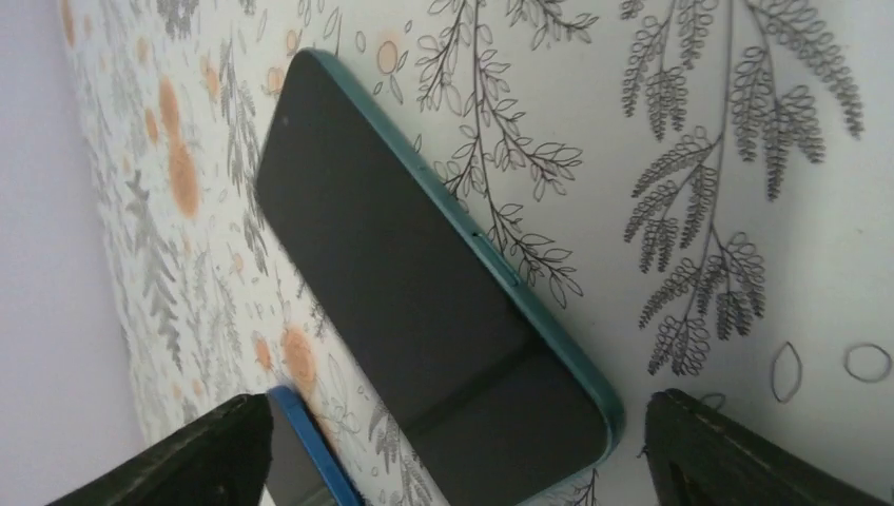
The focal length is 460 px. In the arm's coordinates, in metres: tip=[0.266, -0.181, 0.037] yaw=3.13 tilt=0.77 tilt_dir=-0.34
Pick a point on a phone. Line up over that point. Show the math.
Phone: pixel (501, 401)
Going straight down, the gripper lands at: (526, 374)
Offset right in the picture ~ -0.008 m
Offset up in the picture ~ -0.010 m
Picture right, in the arm's axes = (cos(yaw), sin(yaw)) = (cos(3.13), sin(3.13)) = (-1.000, 0.012)
Picture up, in the arm's axes = (-sin(yaw), cos(yaw)) = (-0.012, -1.000)
Move = offset right * picture right + offset up * picture up = -0.008 * (-1.000, 0.012) + (-0.010) * (-0.012, -1.000) = (0.008, 0.010) m
Target = tip + move = (0.266, -0.181) + (0.008, 0.010) = (0.274, -0.171) m
Distance to move = sqrt(0.008**2 + 0.010**2) = 0.013 m
Lined up before moving (within 0.02 m)? 0.013 < 0.02, so yes
